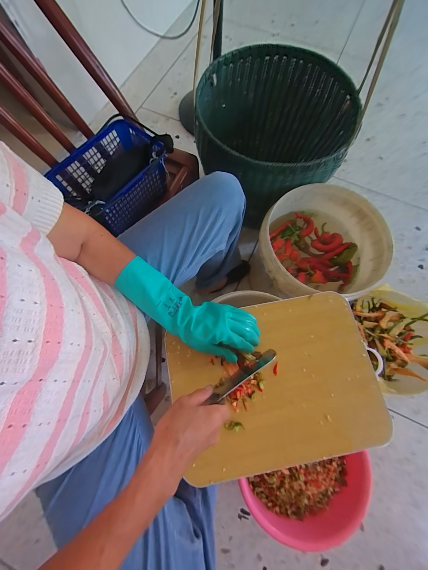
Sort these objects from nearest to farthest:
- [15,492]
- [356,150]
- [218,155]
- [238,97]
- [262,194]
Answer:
[15,492], [218,155], [262,194], [238,97], [356,150]

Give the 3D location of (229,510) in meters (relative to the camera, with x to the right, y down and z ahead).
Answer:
(0.049, 0.714, 0.631)

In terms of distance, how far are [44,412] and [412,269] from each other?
117.7 cm

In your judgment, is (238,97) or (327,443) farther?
(238,97)

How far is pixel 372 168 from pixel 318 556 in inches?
58.79

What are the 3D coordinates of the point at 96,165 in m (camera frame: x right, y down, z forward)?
(-0.320, -0.324, 0.543)

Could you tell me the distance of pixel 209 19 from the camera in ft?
3.469

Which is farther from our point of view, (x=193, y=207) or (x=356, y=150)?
(x=356, y=150)

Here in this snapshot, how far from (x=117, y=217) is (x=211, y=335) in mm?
391

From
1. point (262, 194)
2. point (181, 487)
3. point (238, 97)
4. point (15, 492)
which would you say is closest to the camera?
point (15, 492)

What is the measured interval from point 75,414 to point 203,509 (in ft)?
1.256

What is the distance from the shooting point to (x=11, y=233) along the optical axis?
184 millimetres

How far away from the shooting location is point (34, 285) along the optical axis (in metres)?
0.174

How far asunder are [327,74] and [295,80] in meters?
0.105

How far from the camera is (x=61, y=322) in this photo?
18.3 cm

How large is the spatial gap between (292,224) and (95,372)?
2.018 ft

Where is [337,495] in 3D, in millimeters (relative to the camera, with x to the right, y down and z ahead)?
(366, 623, 590)

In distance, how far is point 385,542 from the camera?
61.6 cm

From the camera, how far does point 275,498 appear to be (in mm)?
562

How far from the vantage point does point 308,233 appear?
0.612 meters

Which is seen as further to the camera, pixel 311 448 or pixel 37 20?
pixel 37 20

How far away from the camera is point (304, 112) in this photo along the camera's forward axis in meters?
0.725

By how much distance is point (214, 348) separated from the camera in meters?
0.374
